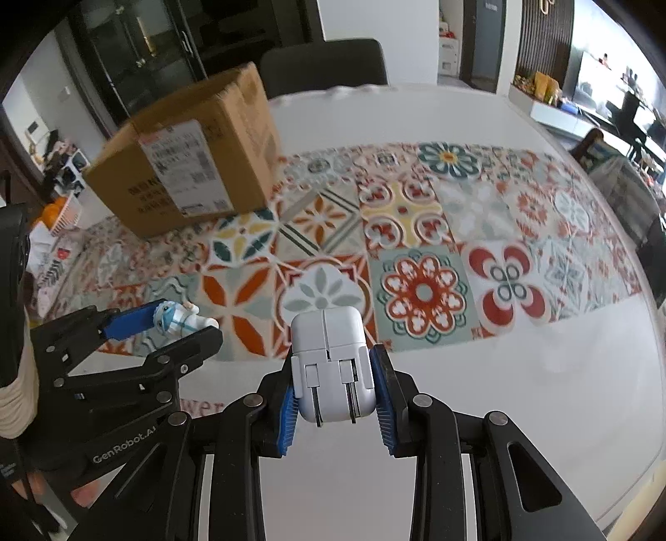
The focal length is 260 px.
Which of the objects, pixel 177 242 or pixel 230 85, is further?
pixel 177 242

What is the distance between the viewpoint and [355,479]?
156 mm

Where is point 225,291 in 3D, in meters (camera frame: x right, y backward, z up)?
(-0.114, -0.246, -0.005)

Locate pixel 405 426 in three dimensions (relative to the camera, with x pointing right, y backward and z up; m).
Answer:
(0.021, -0.068, -0.042)

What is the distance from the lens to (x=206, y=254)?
27.5cm

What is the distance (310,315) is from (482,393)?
16.9cm

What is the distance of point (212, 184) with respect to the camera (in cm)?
24.6

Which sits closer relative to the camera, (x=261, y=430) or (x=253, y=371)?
(x=261, y=430)

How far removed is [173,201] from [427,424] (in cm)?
33.2

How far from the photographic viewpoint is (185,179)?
23.2cm

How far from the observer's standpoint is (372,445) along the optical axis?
0.168m

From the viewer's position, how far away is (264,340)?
0.218 m

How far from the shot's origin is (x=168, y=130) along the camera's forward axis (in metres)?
0.171

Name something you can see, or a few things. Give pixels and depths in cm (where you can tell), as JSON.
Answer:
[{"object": "white round table", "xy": [520, 374], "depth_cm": 17.2}, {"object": "patterned tile mat", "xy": [416, 241], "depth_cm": 24.6}, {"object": "dark chair", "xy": [325, 62]}, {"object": "white power adapter", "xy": [330, 362], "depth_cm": 8.8}]

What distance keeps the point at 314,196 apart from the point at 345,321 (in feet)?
0.771

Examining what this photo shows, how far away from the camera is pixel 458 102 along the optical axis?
1.327 ft

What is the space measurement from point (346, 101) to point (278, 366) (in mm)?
509

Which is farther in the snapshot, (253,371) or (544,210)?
(544,210)
